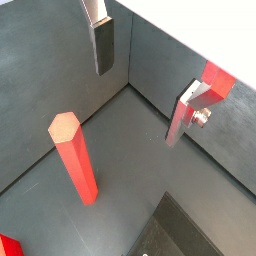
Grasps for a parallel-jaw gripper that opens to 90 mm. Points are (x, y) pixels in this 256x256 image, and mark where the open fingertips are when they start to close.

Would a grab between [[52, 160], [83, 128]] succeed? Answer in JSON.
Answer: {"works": true}

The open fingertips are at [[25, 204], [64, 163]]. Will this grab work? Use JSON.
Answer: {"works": false, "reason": "finger_hits_object"}

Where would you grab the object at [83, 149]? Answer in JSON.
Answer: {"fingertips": [[49, 160], [91, 134]]}

